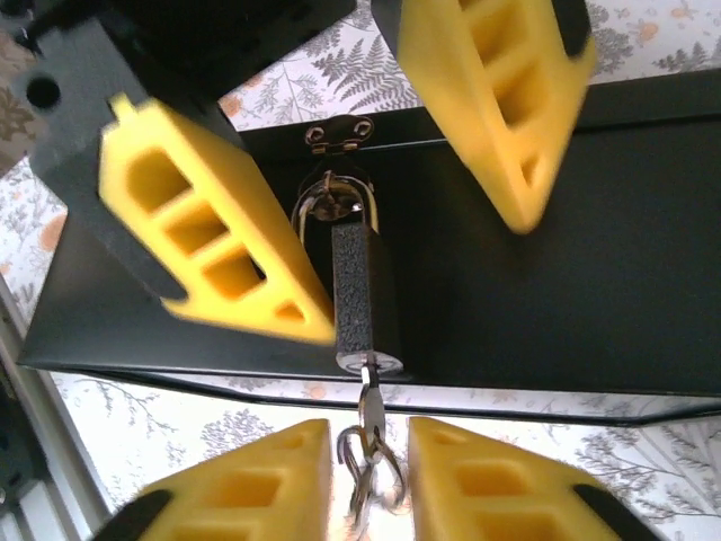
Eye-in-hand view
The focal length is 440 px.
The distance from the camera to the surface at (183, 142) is 8.0 centimetres.
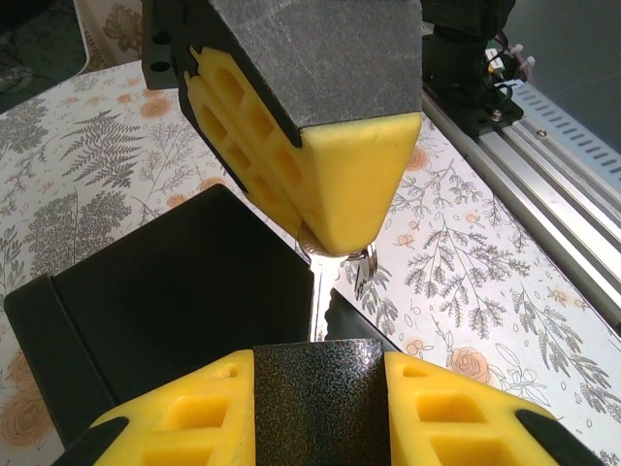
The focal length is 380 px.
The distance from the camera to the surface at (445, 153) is 40.4 centimetres.
